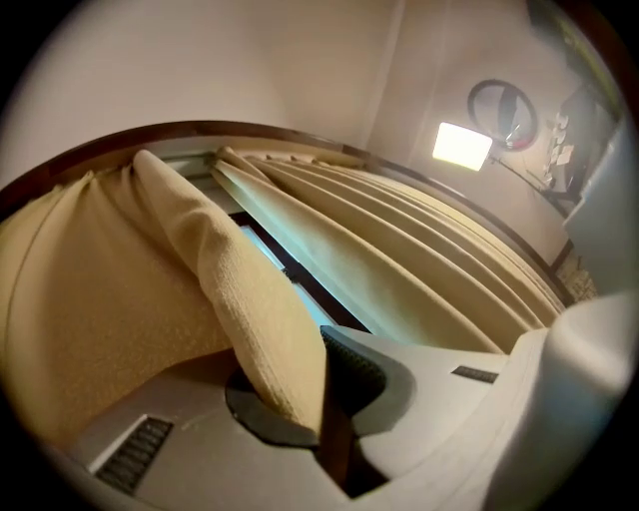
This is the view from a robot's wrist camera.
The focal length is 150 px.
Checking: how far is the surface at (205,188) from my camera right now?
approximately 58.3 centimeters

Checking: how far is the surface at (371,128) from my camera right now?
approximately 154.1 centimeters

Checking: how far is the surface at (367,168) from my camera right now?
approximately 116.6 centimeters

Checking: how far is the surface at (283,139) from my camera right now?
approximately 63.4 centimeters

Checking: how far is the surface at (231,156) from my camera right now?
approximately 48.3 centimeters

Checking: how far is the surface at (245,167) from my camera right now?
approximately 41.7 centimeters

